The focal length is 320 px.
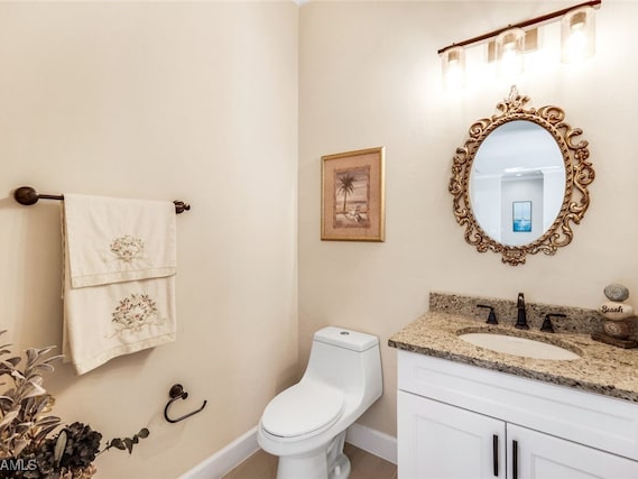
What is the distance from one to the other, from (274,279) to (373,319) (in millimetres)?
646

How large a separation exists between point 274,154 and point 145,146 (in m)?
0.78

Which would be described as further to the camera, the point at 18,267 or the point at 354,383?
the point at 354,383

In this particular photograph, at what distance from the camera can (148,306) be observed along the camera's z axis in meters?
1.31

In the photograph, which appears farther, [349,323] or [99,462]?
[349,323]

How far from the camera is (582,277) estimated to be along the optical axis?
4.40ft

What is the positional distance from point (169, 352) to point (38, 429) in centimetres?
53

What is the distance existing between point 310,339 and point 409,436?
99cm

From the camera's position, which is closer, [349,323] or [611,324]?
[611,324]

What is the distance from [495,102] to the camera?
59.3 inches

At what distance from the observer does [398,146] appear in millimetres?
1773

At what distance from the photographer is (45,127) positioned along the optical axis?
1115 millimetres

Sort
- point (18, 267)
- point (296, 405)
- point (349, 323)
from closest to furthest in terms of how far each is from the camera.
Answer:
point (18, 267)
point (296, 405)
point (349, 323)

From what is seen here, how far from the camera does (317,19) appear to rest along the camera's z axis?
209 cm

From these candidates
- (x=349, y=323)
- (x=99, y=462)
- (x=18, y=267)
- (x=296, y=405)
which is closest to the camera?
(x=18, y=267)

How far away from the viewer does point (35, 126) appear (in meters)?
1.09

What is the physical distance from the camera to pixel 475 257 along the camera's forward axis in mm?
1562

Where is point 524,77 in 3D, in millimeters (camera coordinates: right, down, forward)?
(906, -713, 1437)

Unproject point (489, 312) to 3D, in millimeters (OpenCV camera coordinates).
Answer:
(788, 337, 1505)

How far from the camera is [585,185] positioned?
1321 mm

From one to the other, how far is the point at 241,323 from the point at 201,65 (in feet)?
4.41

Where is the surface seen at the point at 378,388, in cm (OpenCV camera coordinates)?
(33, 82, 179)

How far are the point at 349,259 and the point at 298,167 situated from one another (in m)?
0.71
